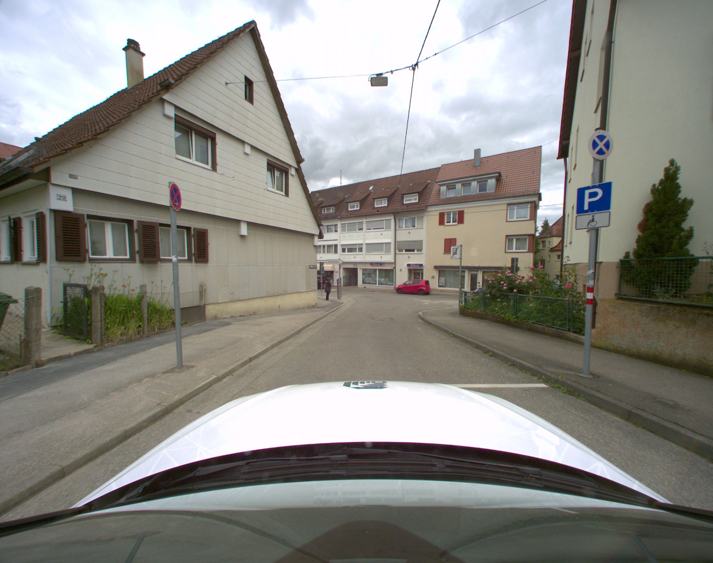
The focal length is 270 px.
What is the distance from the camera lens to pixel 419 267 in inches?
1190

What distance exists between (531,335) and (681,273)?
120 inches

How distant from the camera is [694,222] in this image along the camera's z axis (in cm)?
473

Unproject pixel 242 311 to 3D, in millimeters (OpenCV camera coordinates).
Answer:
(-4421, 1167, 9933)

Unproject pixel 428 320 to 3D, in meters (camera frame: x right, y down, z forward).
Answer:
(2.63, 1.60, 10.54)

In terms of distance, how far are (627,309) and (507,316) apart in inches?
149

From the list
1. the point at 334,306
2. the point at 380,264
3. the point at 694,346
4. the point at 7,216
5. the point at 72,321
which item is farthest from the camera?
the point at 380,264

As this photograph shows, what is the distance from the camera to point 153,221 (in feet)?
23.8

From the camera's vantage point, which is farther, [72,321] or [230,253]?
[230,253]

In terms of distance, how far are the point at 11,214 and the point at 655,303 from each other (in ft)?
46.7

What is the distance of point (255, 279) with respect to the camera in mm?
10372

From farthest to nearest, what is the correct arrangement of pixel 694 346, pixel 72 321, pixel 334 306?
pixel 334 306 → pixel 72 321 → pixel 694 346

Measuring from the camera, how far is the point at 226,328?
7703mm

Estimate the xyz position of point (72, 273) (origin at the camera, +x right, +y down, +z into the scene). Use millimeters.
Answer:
(-6394, -141, 5896)

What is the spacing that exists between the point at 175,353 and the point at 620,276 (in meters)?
8.68

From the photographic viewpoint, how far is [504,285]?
9036 millimetres

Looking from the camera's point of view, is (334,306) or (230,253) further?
(334,306)

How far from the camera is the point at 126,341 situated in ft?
18.7

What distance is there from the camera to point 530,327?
7.55 metres

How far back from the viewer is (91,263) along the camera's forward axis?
616 centimetres

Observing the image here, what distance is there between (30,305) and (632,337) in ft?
32.6

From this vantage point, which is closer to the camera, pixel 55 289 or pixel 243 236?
pixel 55 289

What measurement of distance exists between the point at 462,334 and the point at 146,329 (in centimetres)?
800
